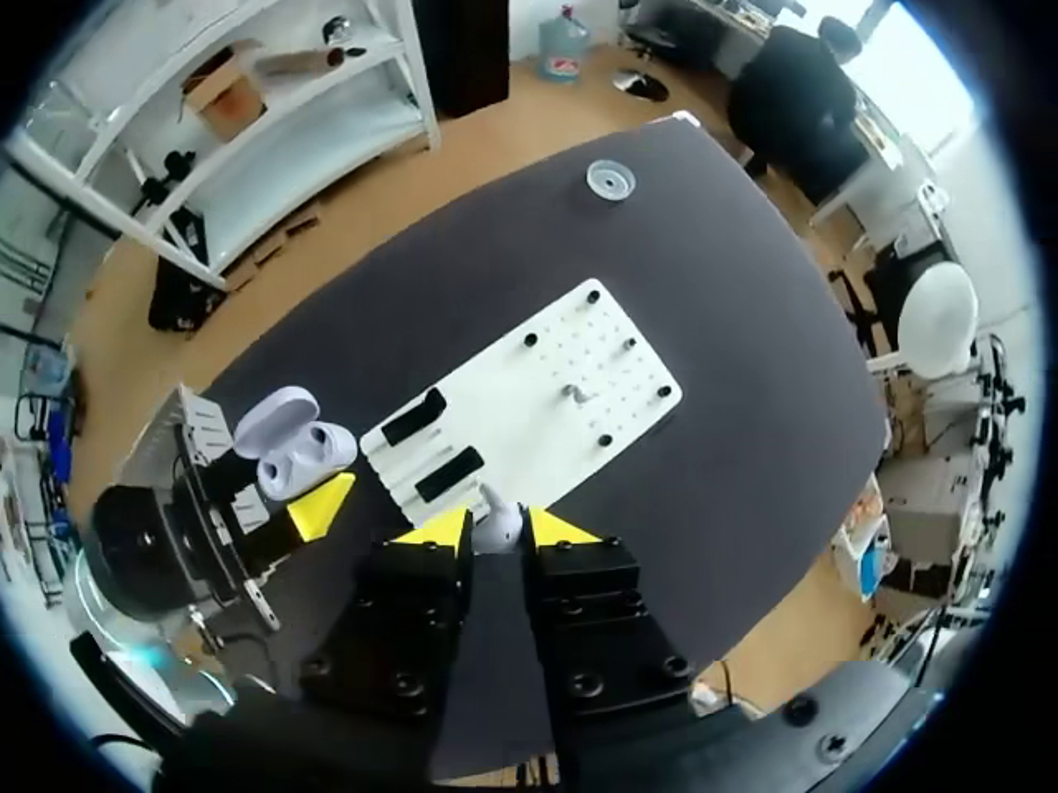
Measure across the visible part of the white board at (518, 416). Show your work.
Physical size: about 15.7 cm
Edge pixels: (476, 356), (569, 490)
Size in pixels = sqrt((569 - 476)^2 + (490 - 356)^2) = 163 px
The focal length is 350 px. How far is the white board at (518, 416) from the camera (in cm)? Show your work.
Distance = focal length * physical size / size in pixels = 350 * 15.7 / 163 = 33.7 cm
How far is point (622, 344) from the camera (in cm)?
34.0
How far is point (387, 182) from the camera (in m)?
1.230
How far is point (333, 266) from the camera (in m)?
1.173
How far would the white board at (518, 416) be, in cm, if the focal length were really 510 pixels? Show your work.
Distance = focal length * physical size / size in pixels = 510 * 15.7 / 163 = 49.1 cm
